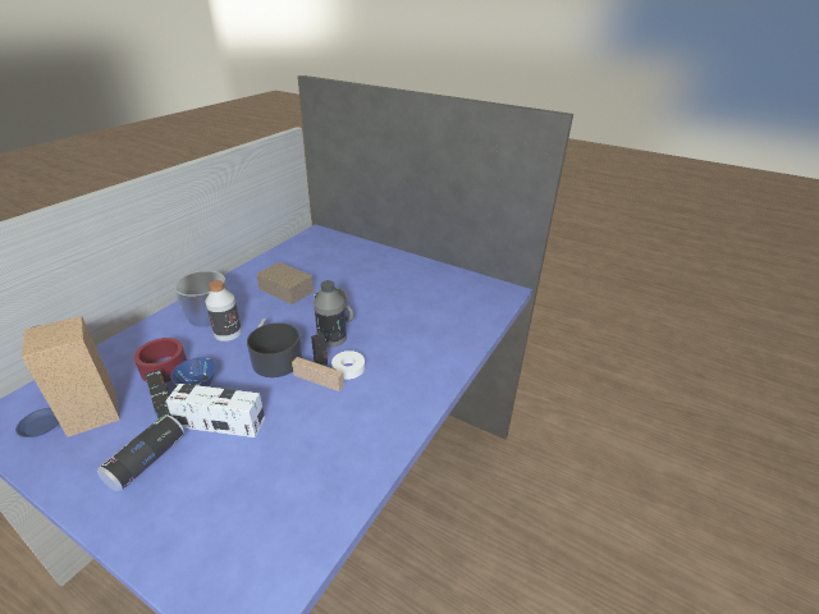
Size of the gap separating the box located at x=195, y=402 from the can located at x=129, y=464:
0.4 inches
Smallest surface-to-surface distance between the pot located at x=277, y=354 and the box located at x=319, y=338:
1.2 inches
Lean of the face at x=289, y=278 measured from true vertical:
90°
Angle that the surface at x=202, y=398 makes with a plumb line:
88°
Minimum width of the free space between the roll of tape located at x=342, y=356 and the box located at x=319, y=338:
0.5 inches
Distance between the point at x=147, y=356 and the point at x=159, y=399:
7.0 inches
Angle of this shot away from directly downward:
55°
